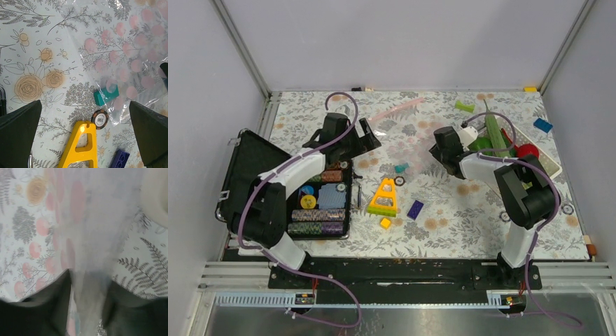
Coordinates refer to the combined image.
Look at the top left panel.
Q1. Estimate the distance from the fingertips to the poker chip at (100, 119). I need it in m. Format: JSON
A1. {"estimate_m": 0.156}

